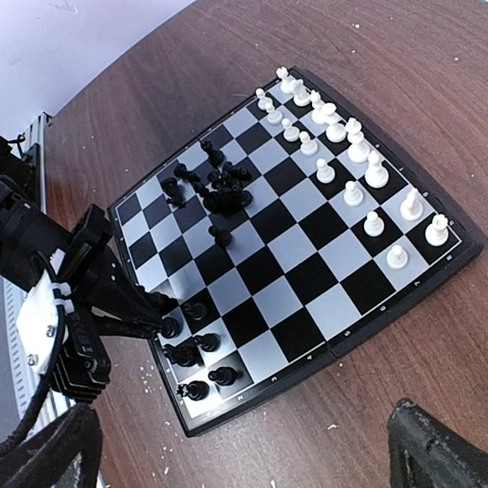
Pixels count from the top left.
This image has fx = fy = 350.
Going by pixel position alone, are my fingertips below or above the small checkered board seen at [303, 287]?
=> Below
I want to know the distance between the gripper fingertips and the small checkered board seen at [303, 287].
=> Approximately 18.1 cm
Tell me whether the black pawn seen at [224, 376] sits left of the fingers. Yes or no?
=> Yes
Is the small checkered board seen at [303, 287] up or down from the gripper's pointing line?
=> Down
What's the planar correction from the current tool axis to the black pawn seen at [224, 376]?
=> Left 1.2 cm; down 11.2 cm
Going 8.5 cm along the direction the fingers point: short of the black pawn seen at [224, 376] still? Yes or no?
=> Yes
